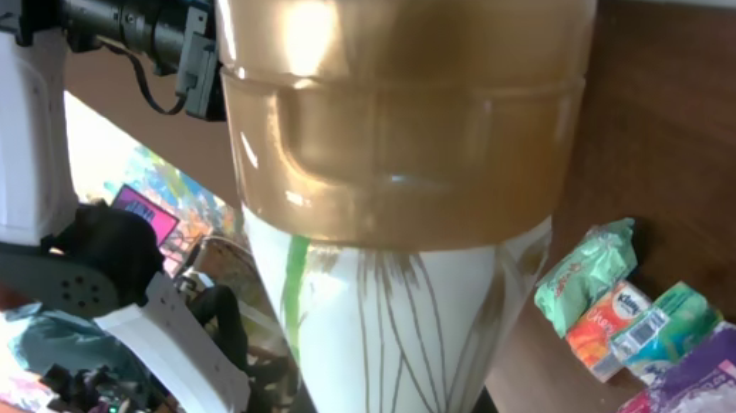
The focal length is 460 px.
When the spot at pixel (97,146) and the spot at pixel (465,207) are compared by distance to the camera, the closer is the spot at pixel (465,207).
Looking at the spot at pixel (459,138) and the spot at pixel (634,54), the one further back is the spot at pixel (634,54).
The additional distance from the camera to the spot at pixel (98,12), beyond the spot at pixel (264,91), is 246 mm.
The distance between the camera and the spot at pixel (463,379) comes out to 68 mm.
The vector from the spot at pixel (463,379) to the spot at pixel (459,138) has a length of 36 mm.
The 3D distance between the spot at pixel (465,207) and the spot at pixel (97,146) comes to 2746 mm.
